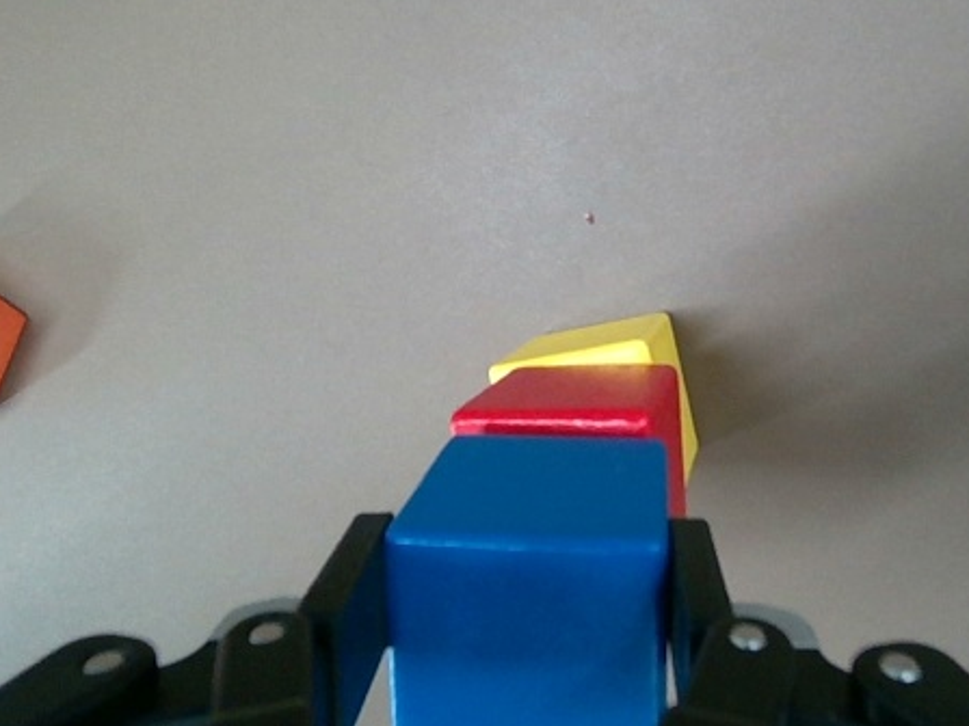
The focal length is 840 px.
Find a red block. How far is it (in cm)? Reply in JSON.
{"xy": [565, 398], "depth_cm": 20.4}
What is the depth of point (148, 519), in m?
0.343
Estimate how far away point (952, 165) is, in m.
0.258
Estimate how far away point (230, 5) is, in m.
0.309
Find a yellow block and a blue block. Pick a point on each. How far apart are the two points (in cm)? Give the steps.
Yellow block: pixel (632, 342), depth ≈ 24.4 cm
Blue block: pixel (531, 539), depth ≈ 14.3 cm
Offset in the image plane ≈ 3.3 cm
Depth offset = 24.4 − 14.3 = 10.1 cm
Total distance = √(offset in the image plane² + depth offset²) = √(3.3² + 10.1²) = 10.6 cm
